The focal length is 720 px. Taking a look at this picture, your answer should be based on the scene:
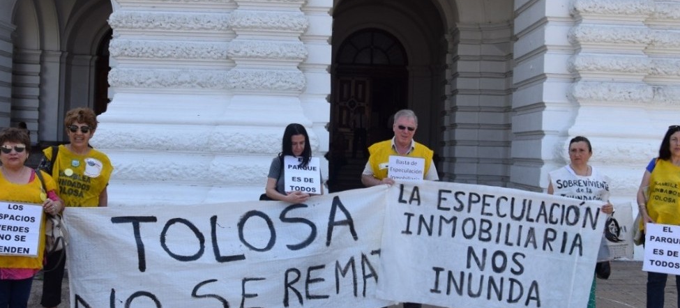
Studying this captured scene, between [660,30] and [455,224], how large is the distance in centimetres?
574

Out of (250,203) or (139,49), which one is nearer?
(250,203)

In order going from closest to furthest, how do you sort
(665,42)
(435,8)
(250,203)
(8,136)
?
(8,136) → (250,203) → (665,42) → (435,8)

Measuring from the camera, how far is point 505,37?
567 inches

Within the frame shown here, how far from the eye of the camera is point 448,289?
5938 millimetres

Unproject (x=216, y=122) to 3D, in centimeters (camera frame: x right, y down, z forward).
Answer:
(-165, -42, 968)

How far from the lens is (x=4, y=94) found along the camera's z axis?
1580cm

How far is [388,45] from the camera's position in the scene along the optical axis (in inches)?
833

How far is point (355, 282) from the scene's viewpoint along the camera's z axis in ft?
19.5

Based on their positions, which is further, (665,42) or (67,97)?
(67,97)

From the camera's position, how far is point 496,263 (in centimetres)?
591

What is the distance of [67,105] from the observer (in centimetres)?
1993

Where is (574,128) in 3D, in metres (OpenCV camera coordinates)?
(3.09, -0.34, 9.46)

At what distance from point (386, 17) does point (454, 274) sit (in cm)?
1561

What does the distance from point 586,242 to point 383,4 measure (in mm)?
15520

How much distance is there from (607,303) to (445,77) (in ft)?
31.9

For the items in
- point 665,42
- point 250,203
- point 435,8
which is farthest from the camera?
point 435,8

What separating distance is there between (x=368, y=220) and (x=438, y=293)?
83cm

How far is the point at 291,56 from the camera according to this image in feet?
31.9

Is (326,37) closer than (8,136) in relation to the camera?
No

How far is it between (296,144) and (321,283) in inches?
45.6

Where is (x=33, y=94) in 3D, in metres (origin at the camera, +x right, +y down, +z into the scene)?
(-7.97, -1.55, 18.87)

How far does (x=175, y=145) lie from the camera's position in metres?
9.67
